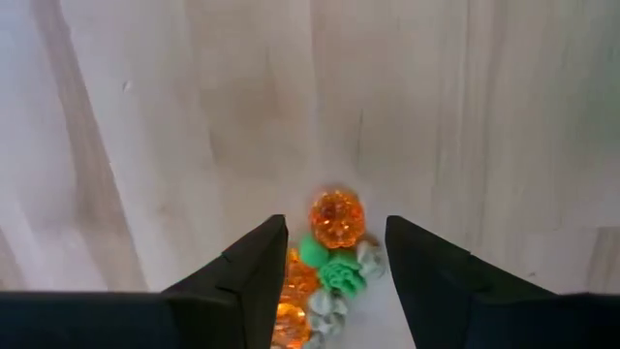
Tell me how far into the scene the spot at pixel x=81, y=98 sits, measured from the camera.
12 centimeters
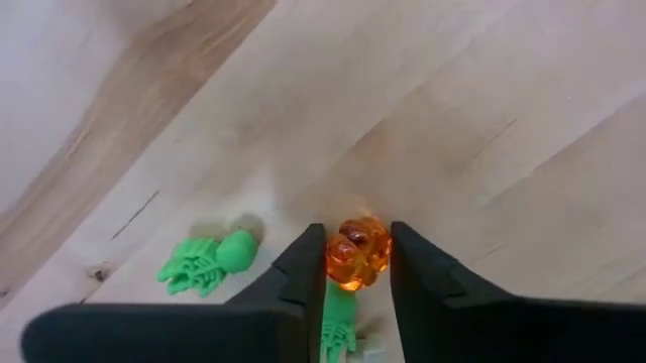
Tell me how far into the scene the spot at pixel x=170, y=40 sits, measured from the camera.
9 centimeters
